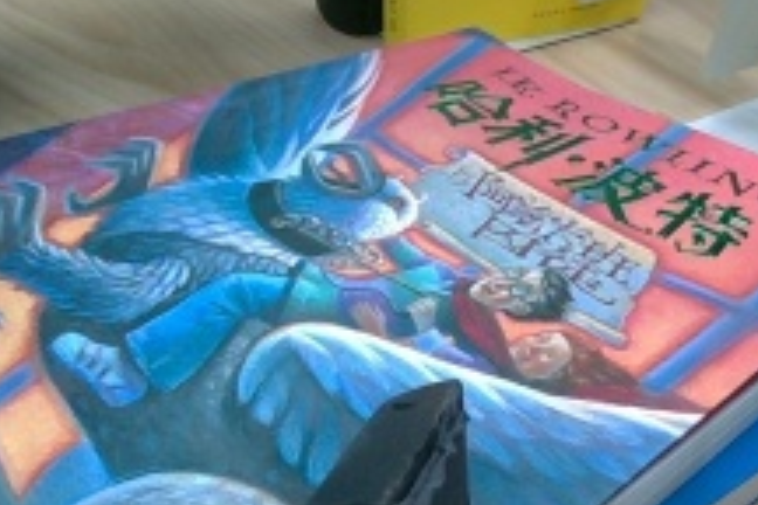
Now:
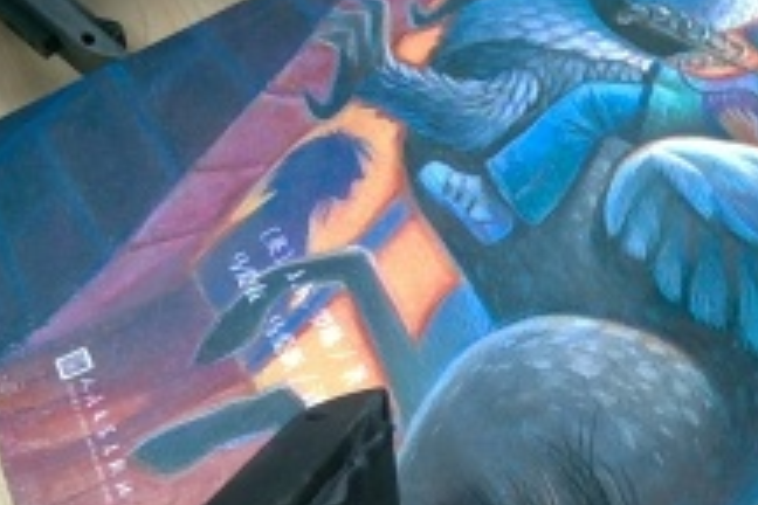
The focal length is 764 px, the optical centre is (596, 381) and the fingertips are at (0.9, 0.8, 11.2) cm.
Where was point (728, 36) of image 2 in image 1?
[367, 245]
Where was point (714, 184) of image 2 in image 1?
[340, 365]
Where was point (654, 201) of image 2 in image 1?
[285, 375]
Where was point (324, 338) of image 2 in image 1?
out of view
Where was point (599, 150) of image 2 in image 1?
[240, 329]
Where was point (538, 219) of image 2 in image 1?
[172, 386]
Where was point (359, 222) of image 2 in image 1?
out of view
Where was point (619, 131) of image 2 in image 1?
[261, 314]
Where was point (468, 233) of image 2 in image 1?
[97, 396]
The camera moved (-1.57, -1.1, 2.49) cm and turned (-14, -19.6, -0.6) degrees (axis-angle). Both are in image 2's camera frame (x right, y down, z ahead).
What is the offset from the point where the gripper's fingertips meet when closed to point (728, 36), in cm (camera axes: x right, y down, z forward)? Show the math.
In image 1: (367, 245)
Lens distortion: small
Without the rotation = (367, 245) rotated by (14, 19.6, 0.6) degrees = (632, 47)
Shift in x = 632 - 728 = -96 px
Pixels from centre = 632 - 596 = 36 px
Depth = (focal length * move right - pixels from centre * move ahead) / shift = (764 * (-1.57) - 36 * 2.49) / (-96) = (-1199.48 - 89.64) / (-96) = -1289.12 / (-96) = 13.4 cm
Right of the camera = (x - centre x) * depth / focal length = (728 - 596) * 13.4 / 764 = 2.3 cm
Down from the camera = (y - centre y) * depth / focal length = (36 - 381) * 13.4 / 764 = -6.1 cm
From the fingertips = (right, down, depth) - fingertips = (2.3, -6.1, 13.4) - (0.9, 0.8, 11.2) = (1.4, -6.9, 2.2) cm
If I closed now, would that point be between the fingertips? no
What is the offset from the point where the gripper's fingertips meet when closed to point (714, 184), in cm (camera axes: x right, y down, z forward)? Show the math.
In image 1: (340, 365)
Lens distortion: small
Without the rotation = (340, 365) rotated by (14, 19.6, 0.6) degrees = (609, 176)
Shift in x = 609 - 714 = -105 px
Pixels from centre = 609 - 596 = 13 px
Depth = (focal length * move right - pixels from centre * move ahead) / shift = (764 * (-1.57) - 13 * 2.49) / (-105) = (-1199.48 - 32.37) / (-105) = -1231.85 / (-105) = 11.7 cm
Right of the camera = (x - centre x) * depth / focal length = (714 - 596) * 11.7 / 764 = 1.8 cm
Down from the camera = (y - centre y) * depth / focal length = (184 - 381) * 11.7 / 764 = -3.0 cm
From the fingertips = (right, down, depth) - fingertips = (1.8, -3.0, 11.7) - (0.9, 0.8, 11.2) = (0.9, -3.8, 0.5) cm
If I closed now, would that point be between the fingertips? no
